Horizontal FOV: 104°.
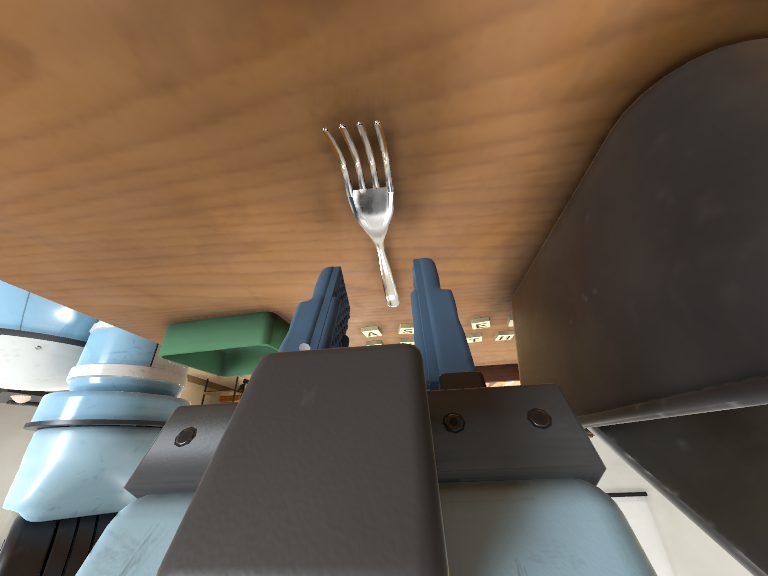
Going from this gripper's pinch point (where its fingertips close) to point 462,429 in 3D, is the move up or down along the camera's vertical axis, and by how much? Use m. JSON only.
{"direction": "down", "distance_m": 0.031}

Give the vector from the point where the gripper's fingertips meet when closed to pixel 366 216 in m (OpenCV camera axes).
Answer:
(-0.008, -0.039, 0.011)

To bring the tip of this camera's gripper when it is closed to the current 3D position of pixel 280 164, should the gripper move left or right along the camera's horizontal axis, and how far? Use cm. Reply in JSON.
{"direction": "left", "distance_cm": 4.8}

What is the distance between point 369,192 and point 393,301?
13.5 centimetres

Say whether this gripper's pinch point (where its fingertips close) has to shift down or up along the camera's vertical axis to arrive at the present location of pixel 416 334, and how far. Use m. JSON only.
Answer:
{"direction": "down", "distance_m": 0.018}

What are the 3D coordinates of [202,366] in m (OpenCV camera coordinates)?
(-0.207, 0.090, 0.344)

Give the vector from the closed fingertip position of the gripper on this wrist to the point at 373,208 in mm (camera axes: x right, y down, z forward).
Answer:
(-4, -42, 8)

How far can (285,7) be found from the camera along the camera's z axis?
0.312 feet

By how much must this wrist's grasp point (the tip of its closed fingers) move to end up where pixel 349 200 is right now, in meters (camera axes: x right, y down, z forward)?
(-0.016, -0.046, 0.004)

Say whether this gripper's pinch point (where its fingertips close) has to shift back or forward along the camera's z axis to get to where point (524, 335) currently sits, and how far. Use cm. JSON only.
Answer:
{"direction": "forward", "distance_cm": 8.8}

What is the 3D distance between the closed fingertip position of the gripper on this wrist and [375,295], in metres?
0.12

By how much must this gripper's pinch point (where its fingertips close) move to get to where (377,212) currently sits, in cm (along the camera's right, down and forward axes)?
(-0.1, -4.1, 0.9)

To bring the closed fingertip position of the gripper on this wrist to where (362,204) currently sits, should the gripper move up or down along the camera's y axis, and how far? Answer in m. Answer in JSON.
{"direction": "up", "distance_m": 0.044}

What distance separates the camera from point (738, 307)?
0.08 metres

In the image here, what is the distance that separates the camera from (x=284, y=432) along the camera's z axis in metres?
0.04

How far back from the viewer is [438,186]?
16.2 centimetres

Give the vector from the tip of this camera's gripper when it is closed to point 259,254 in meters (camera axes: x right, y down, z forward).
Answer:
(-0.085, -0.022, 0.052)

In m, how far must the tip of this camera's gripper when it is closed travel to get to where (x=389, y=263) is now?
0.07
